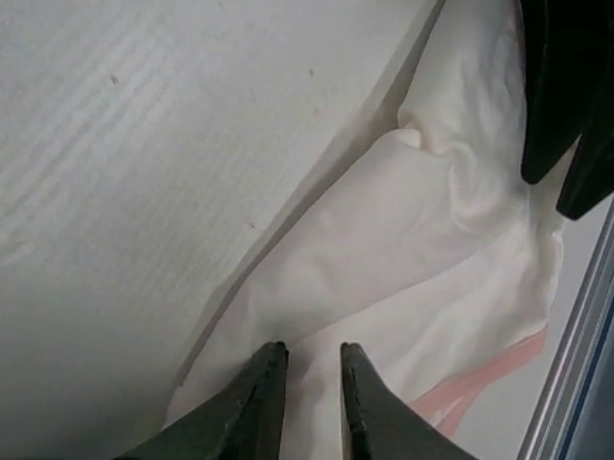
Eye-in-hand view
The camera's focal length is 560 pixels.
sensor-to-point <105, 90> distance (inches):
4.4
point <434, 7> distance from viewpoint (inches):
7.5
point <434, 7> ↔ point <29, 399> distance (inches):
6.6
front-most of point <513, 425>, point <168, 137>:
point <168, 137>
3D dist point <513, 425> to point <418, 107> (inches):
8.2
